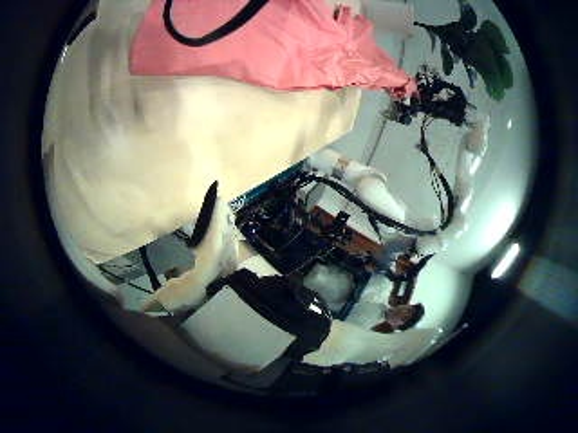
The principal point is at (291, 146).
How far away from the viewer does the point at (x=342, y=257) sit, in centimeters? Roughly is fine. 57 cm
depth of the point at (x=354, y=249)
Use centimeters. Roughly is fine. 123 cm
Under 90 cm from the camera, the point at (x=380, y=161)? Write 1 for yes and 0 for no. 0
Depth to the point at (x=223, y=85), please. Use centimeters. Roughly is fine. 17 cm
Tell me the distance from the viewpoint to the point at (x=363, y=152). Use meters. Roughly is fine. 1.23 m
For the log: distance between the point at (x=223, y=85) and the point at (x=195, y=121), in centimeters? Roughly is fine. 6 cm
